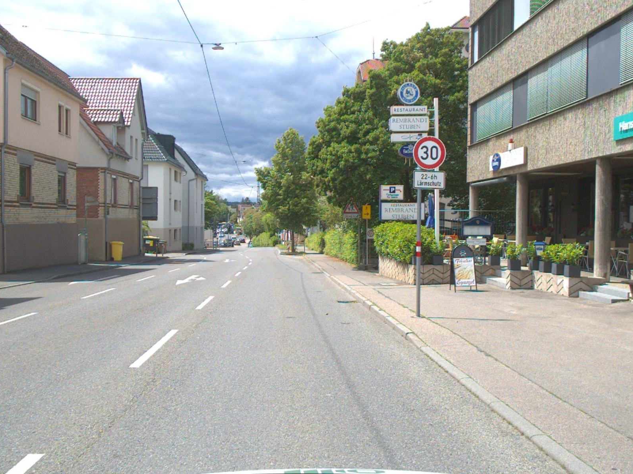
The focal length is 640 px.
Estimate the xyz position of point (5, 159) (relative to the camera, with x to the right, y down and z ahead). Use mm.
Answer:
(-11148, -2651, 22606)

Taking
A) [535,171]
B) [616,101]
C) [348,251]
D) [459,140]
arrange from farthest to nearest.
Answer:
1. [348,251]
2. [459,140]
3. [535,171]
4. [616,101]

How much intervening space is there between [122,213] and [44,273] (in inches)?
604

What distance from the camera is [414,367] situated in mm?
7863

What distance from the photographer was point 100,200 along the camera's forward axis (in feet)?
118

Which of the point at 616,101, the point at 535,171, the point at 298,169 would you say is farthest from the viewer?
the point at 298,169

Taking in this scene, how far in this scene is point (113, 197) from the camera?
38.3 meters

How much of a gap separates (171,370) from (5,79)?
19.0 m

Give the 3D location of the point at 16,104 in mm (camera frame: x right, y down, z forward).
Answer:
(-11149, -4710, 23475)

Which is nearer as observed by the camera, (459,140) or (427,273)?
(427,273)

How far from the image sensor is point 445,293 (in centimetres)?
1654

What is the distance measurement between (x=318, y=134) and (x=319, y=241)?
34828mm

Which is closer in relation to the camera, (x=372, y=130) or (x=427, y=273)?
(x=427, y=273)

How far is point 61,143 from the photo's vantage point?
93.2 ft

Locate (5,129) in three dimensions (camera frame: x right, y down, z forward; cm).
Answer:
(-1108, -364, 2250)

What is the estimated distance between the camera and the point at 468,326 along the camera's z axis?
35.0 feet

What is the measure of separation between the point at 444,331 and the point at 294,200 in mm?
47992

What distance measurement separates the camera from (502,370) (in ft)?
24.3

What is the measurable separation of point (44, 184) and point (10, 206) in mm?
3527

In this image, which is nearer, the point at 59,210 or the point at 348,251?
the point at 59,210

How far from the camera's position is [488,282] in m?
19.0

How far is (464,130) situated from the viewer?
93.1ft

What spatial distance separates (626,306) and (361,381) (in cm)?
810
